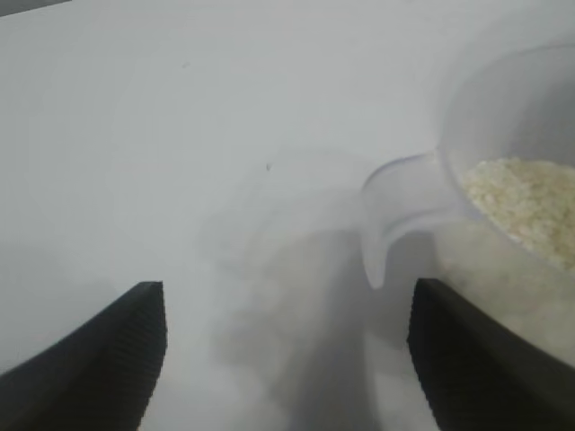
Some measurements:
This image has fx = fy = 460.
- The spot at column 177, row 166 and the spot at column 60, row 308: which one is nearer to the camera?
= spot at column 60, row 308
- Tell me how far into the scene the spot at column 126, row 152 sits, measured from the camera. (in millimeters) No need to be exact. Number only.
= 243
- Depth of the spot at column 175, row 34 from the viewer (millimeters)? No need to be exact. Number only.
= 309
